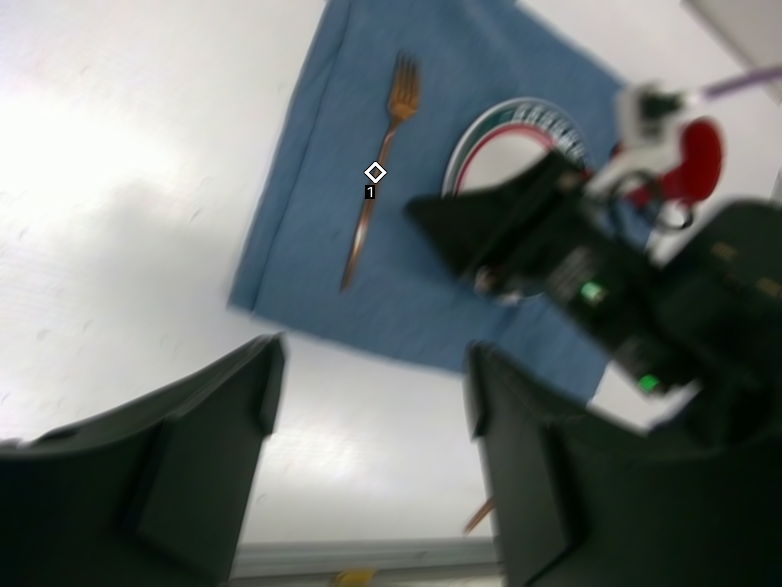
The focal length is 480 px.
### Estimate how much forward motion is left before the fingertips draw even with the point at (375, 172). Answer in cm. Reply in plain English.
The axial distance from the jaws to the point at (375, 172) is 26.8 cm.

